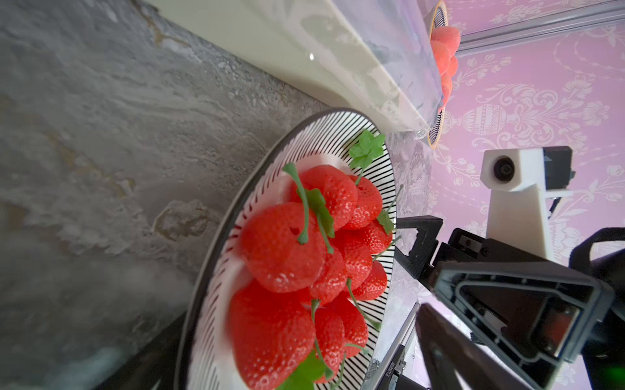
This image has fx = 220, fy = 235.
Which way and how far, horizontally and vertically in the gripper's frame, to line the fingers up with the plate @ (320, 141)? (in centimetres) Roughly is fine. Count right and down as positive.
[1, -5]

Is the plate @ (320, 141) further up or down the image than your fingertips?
Up

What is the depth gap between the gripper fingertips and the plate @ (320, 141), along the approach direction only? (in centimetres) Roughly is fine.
6

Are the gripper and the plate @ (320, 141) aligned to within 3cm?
No

